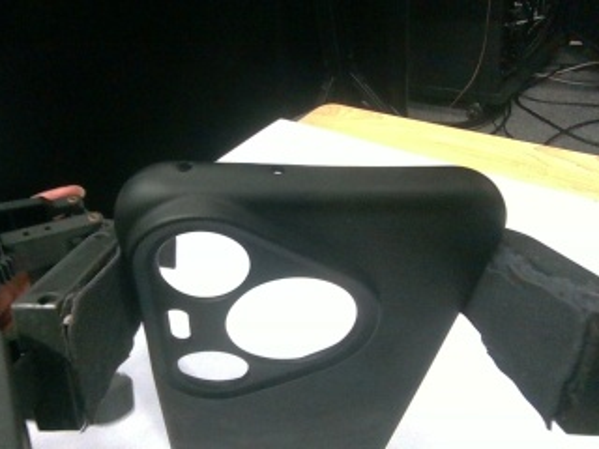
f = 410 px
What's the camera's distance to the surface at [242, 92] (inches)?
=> The camera is 51.4 inches from the surface at [242, 92].
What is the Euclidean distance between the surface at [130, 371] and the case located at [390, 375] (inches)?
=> roughly 11.3 inches
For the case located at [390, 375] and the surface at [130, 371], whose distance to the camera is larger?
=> The surface at [130, 371], I'd say.
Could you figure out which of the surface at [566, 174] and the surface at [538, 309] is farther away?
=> The surface at [566, 174] lies farther out.
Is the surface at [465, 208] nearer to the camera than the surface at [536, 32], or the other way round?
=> The closer one is the surface at [465, 208].
